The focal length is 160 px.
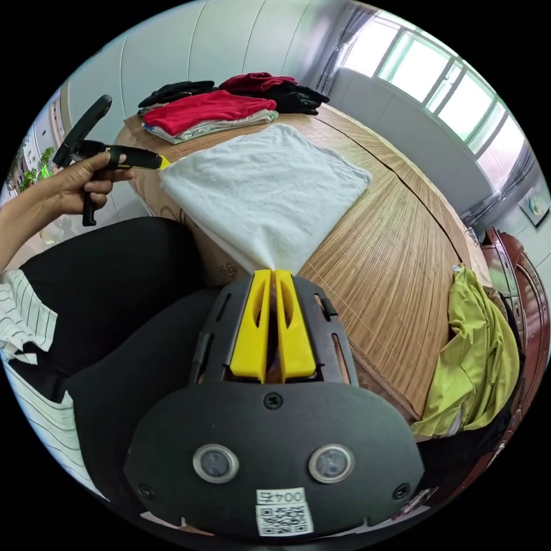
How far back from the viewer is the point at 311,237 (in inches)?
9.98

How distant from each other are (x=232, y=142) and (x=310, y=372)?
459 mm

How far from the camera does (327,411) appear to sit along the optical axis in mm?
41

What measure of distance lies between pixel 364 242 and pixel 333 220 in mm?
97

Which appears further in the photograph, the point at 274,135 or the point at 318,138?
the point at 318,138

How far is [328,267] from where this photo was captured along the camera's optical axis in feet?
0.88

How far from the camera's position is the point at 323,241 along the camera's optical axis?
11.03 inches

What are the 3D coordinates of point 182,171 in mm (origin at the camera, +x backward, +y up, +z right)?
(-245, 217, -186)

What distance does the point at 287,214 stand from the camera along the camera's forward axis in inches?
10.39

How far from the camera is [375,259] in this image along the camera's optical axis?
31.4 cm

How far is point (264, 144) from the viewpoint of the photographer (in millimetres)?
319

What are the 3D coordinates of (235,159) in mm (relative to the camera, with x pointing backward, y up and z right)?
(-276, 253, -87)

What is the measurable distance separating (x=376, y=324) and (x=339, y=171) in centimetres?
42.0

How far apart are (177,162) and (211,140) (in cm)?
21.1

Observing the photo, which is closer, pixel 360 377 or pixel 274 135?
pixel 360 377

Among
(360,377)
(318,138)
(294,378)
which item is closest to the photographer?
(294,378)

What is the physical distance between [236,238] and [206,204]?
3.54 inches

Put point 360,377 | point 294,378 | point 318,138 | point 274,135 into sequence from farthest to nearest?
1. point 318,138
2. point 274,135
3. point 360,377
4. point 294,378

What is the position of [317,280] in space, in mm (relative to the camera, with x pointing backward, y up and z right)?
(-254, 1, 66)

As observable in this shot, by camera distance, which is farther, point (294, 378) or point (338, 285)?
point (338, 285)

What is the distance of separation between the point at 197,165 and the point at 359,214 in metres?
0.38

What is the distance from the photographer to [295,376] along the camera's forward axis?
0.06 metres

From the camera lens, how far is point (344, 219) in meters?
0.32
